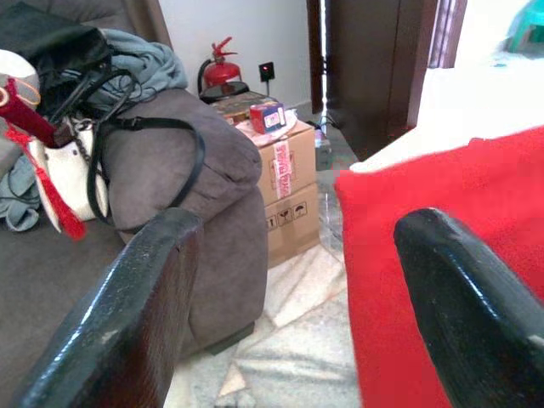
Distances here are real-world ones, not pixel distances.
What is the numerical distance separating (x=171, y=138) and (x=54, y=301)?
34.0cm

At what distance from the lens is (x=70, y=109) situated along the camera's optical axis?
65.9 cm

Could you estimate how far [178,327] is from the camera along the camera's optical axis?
0.080 m

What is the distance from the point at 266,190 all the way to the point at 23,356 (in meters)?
0.621

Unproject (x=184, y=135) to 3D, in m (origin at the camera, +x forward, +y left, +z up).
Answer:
(0.615, 0.159, 0.121)

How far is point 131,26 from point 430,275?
1102 mm

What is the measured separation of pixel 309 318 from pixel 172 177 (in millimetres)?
608

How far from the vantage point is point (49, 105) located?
0.655 m

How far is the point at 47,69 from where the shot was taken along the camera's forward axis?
0.676m

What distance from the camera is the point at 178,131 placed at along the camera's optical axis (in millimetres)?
631

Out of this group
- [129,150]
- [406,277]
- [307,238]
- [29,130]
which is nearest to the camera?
[406,277]

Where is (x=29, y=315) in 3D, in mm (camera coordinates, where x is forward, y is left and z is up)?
(561, 400, -185)

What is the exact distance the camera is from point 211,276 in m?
0.715

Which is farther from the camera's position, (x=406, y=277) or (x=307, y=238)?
(x=307, y=238)

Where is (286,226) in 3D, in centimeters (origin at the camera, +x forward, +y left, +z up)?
(105.5, -3.9, -7.2)

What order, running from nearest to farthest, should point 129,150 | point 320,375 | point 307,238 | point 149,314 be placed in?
point 149,314 → point 129,150 → point 320,375 → point 307,238

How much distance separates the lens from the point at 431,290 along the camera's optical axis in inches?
3.16

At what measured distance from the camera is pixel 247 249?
730mm

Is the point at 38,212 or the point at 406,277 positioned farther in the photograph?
the point at 38,212

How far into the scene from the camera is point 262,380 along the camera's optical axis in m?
0.853

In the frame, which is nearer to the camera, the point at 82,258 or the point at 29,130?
the point at 29,130

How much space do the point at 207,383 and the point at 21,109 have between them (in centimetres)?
73.1

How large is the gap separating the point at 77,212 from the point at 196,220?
0.621m
